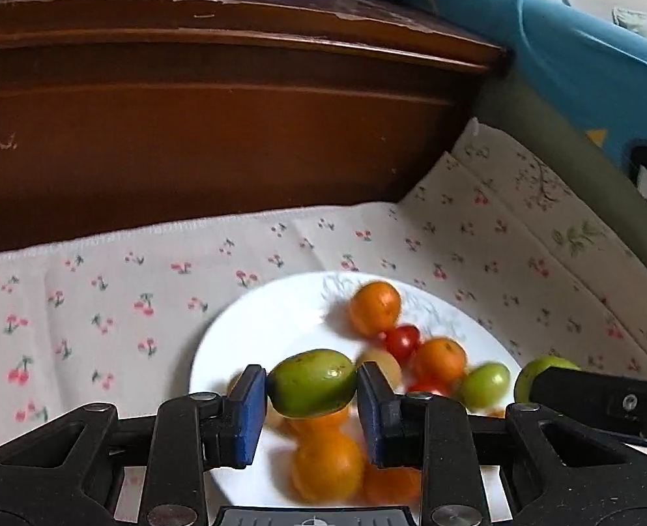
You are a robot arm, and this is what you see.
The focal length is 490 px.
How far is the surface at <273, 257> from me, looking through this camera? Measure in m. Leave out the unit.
0.345
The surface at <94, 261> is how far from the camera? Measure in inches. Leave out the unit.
11.6
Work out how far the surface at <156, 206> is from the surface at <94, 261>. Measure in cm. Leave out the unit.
7.6
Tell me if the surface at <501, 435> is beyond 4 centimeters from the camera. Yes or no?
yes
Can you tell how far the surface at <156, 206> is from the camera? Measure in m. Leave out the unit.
0.352
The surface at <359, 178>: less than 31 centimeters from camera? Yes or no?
no
